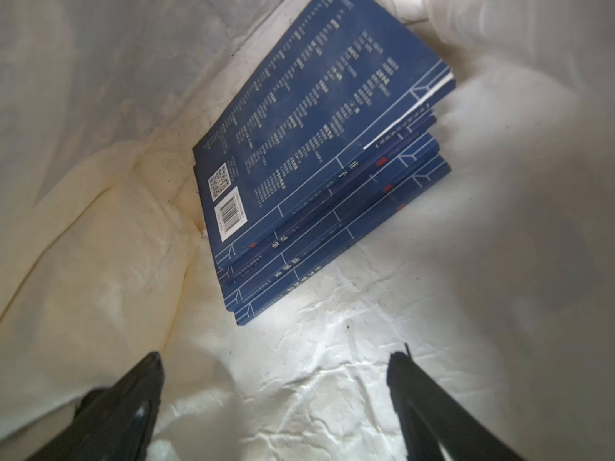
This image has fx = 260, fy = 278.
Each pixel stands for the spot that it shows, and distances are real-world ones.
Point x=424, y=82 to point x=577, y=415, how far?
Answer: Roughly 6.2 inches.
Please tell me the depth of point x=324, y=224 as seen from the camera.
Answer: Around 6.9 inches.
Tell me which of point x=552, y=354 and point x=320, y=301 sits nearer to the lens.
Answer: Point x=552, y=354 is the nearer one.
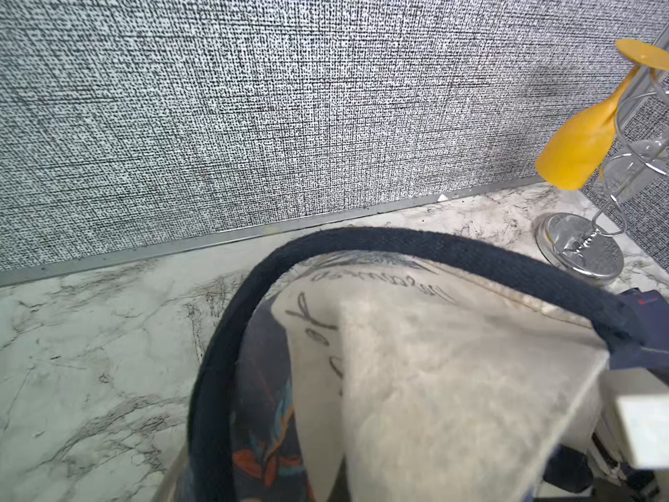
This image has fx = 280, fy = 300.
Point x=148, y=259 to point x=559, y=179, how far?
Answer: Roughly 24.7 inches.
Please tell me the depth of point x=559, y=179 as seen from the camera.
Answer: Around 16.0 inches.
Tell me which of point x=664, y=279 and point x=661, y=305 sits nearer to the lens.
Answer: Point x=661, y=305 is the nearer one.
